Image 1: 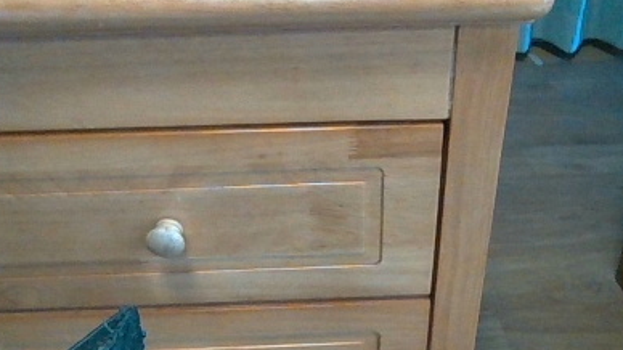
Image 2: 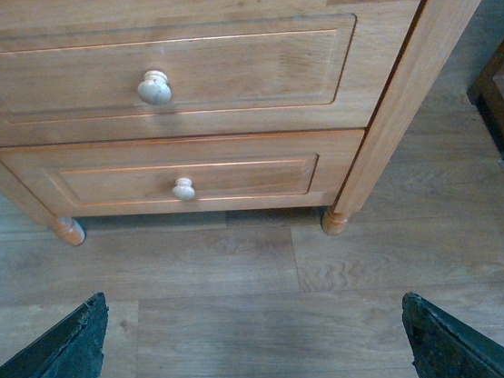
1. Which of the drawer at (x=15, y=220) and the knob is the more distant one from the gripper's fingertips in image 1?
drawer
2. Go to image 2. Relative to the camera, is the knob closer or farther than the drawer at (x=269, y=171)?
closer
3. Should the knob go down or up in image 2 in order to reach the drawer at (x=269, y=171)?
down
